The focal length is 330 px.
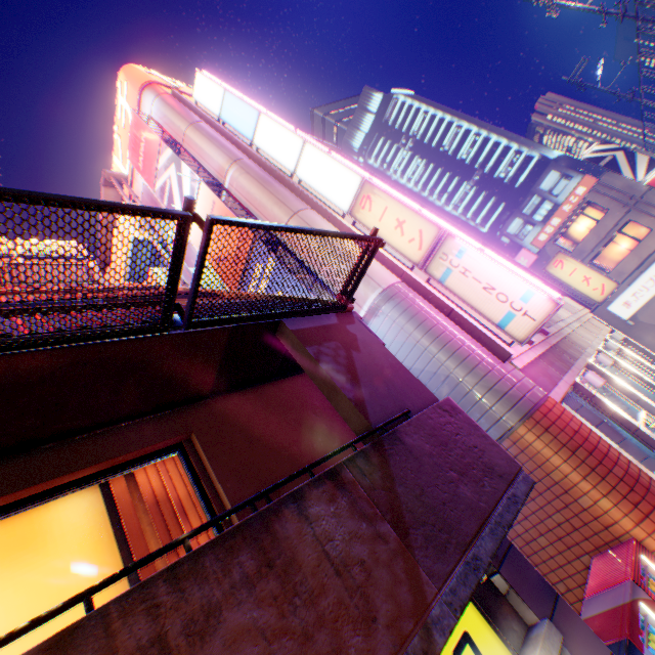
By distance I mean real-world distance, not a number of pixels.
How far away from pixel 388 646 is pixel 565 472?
6427mm

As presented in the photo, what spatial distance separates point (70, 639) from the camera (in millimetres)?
1398

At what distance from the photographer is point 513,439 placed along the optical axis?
7020 millimetres

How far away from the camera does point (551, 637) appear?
3098mm

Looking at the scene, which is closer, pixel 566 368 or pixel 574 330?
pixel 566 368

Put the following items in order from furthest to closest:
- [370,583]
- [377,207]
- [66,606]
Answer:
[377,207] → [370,583] → [66,606]

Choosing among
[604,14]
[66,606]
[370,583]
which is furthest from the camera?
[604,14]

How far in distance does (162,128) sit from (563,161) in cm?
5477

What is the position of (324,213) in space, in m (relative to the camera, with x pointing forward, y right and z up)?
(11.23, -0.09, 3.91)

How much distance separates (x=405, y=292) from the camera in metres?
9.05

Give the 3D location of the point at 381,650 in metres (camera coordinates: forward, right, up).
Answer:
(1.81, 0.30, -1.78)

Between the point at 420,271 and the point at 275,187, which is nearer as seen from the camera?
the point at 420,271

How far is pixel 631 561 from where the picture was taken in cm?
531

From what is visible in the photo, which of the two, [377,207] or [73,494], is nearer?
[73,494]

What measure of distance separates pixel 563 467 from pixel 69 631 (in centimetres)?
782

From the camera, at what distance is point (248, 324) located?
3.81 meters

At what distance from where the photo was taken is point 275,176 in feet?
42.0

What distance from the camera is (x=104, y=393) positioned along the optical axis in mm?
3168

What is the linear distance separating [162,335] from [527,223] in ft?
201

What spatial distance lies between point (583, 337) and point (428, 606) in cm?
1514

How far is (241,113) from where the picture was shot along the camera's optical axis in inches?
601

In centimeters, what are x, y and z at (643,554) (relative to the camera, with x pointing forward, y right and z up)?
(555, 536, -384)

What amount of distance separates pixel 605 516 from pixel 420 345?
4.71m
